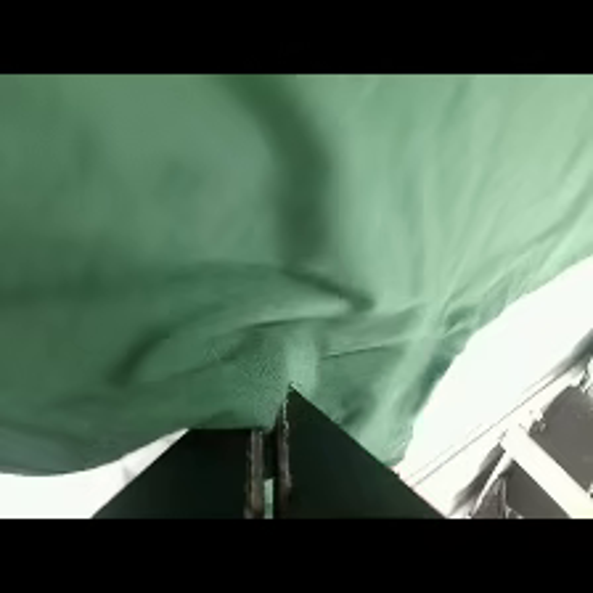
pixel column 499, row 358 depth (from camera) = 44.6 cm.
nearest to cam (pixel column 509, row 324|pixel column 589, row 459) = Pixel column 509, row 324.
pixel column 480, row 393 vs pixel column 512, row 499 nearer camera = Pixel column 480, row 393.
pixel column 451, row 499 depth from viewpoint = 57.6 cm.
